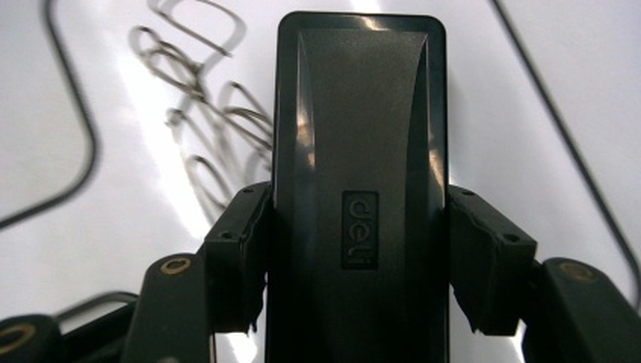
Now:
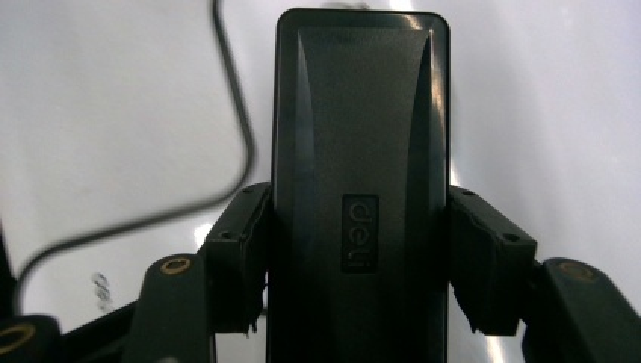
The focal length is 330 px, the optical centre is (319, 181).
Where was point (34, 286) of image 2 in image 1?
out of view
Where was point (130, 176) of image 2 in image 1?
out of view
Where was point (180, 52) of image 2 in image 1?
[22, 57]
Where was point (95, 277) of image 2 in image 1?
out of view
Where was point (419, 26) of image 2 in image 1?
moved
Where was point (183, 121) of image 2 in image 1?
[31, 122]
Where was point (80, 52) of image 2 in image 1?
out of view
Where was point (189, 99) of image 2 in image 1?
[35, 100]
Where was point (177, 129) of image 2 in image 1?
[26, 130]
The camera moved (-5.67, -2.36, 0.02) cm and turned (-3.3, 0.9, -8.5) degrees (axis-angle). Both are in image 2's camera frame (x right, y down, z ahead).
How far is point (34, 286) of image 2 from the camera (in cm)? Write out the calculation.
In image 1: out of view, so can't triangulate
Depth ~ 11.5 cm
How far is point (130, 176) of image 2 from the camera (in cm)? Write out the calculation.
In image 1: out of view, so can't triangulate
Depth ~ 11.9 cm
